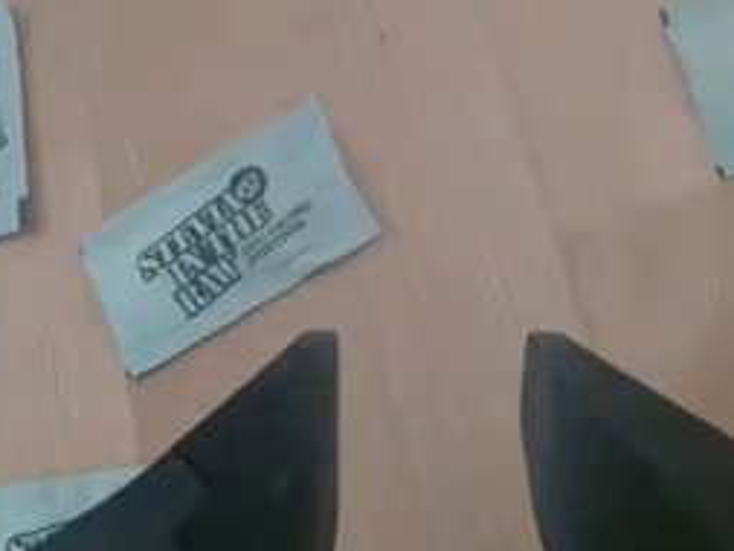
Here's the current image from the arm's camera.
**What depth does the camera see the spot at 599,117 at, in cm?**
The camera is 17.6 cm from the spot at 599,117.

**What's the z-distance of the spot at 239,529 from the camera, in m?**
I'd estimate 0.064 m.

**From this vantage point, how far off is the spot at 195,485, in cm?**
It's about 7.0 cm away.

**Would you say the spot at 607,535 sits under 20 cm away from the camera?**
yes

